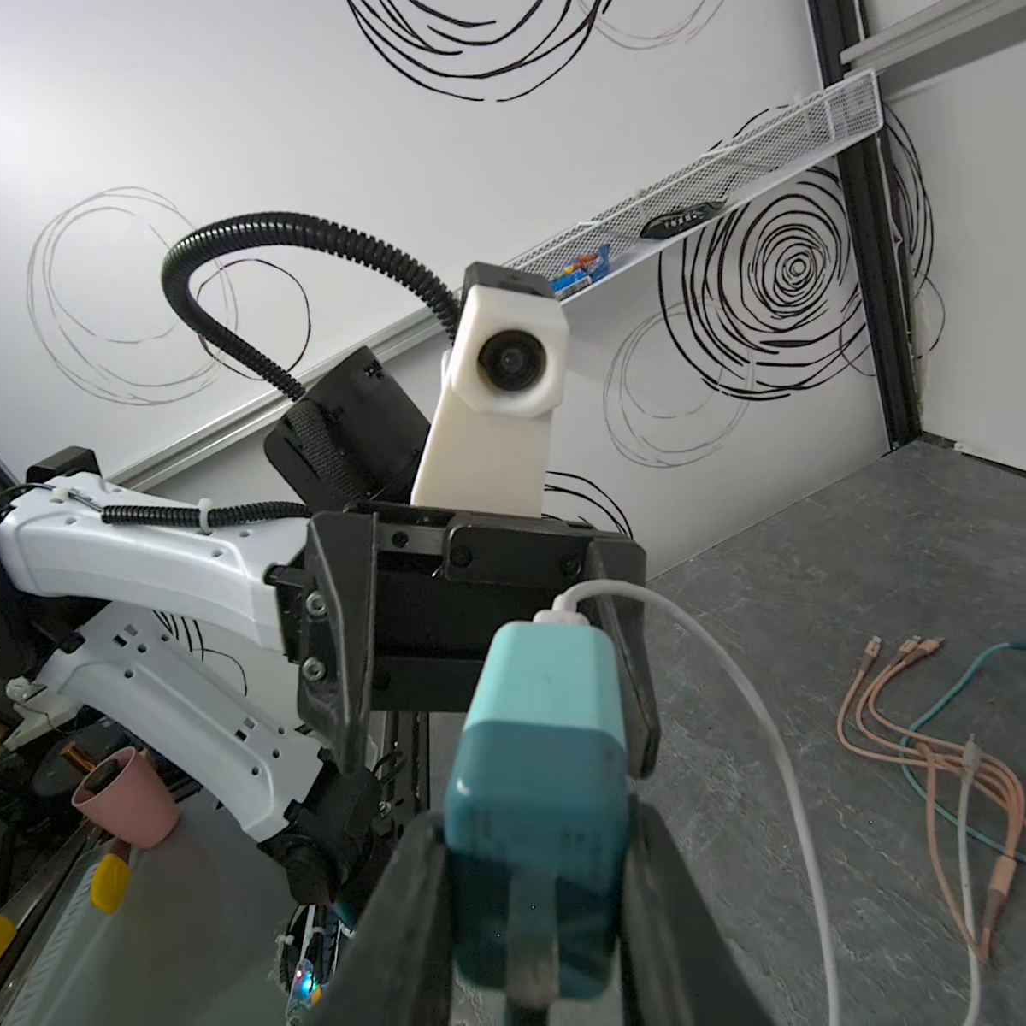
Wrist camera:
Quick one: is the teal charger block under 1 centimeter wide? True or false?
False.
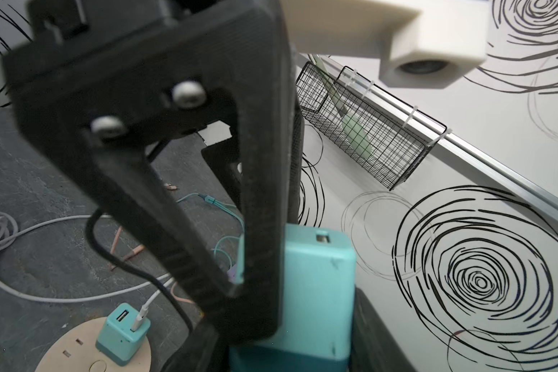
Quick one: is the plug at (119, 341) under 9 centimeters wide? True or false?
True.
